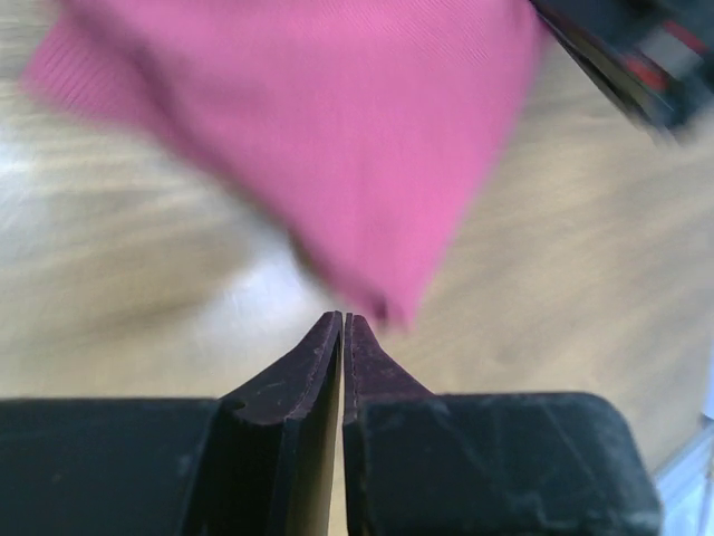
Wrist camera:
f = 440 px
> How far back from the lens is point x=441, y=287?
around 255 mm
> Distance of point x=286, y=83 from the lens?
around 176 mm
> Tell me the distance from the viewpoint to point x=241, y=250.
around 187 mm
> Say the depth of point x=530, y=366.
around 322 mm
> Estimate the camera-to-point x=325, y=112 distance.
around 190 mm
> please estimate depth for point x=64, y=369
around 161 mm
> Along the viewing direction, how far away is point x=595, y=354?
around 370 mm
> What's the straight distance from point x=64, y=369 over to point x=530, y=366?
around 288 mm
